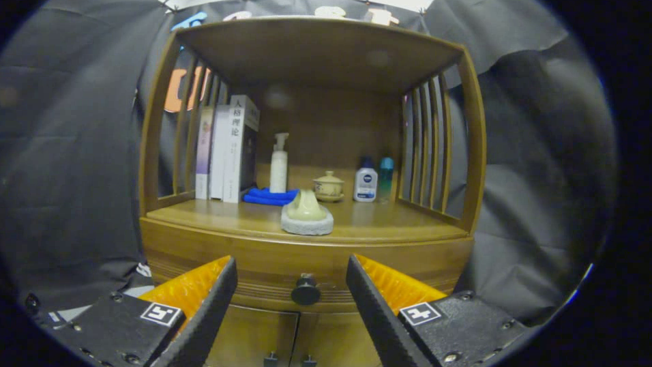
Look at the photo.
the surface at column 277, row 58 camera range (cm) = 40.2
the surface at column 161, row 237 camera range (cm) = 24.7
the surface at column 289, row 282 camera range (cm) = 27.0
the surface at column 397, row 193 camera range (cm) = 63.0
